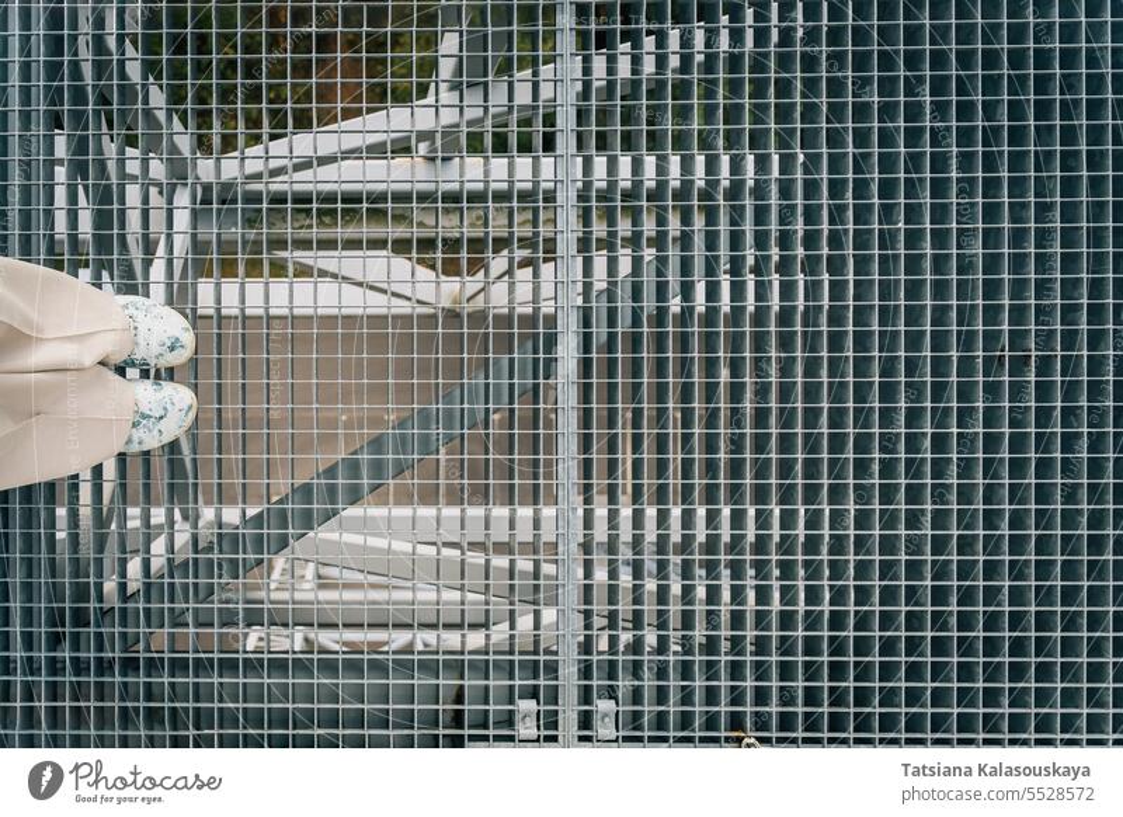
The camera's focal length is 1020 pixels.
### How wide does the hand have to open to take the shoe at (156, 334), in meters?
Approx. 0.11 metres

